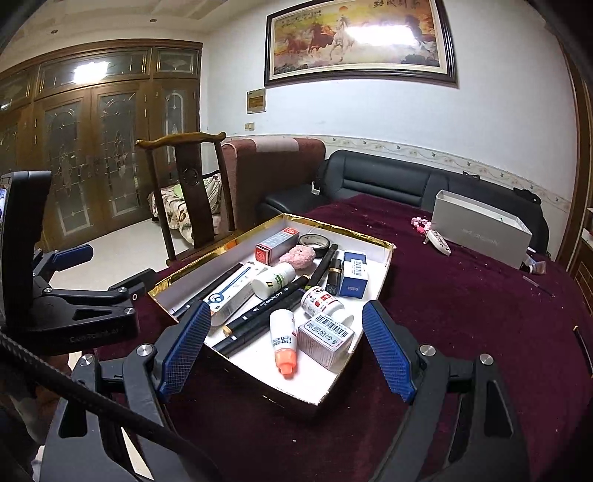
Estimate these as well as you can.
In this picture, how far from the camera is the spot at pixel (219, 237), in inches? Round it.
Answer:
42
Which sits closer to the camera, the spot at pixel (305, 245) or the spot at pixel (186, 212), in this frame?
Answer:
spot at pixel (305, 245)
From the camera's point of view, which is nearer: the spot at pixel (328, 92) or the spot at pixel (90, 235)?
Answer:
spot at pixel (328, 92)
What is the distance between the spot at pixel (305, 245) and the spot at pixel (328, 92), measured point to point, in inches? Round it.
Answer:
76
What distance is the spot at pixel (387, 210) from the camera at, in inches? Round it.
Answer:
26
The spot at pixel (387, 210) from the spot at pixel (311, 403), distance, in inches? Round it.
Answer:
25
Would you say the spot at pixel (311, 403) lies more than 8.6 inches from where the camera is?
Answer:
No.
